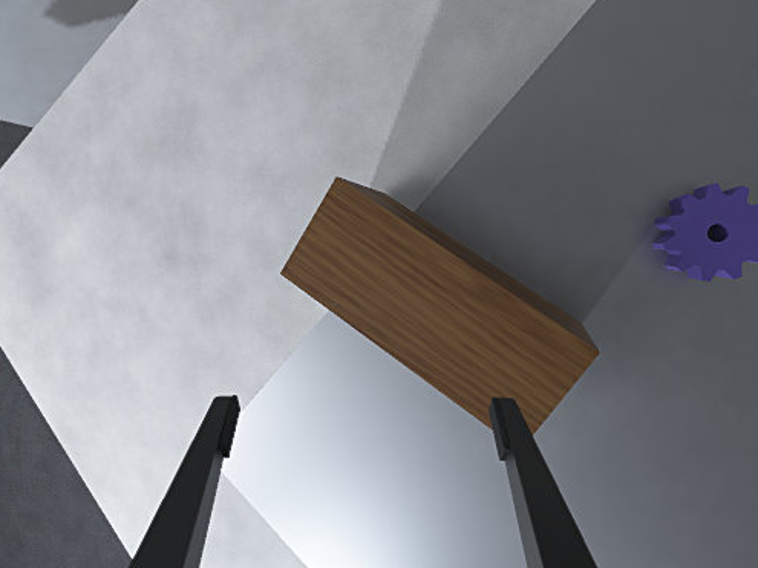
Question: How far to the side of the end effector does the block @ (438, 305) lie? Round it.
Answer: Right: 3 centimetres.

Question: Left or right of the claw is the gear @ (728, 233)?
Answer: Right.

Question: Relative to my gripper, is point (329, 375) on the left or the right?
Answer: Left.

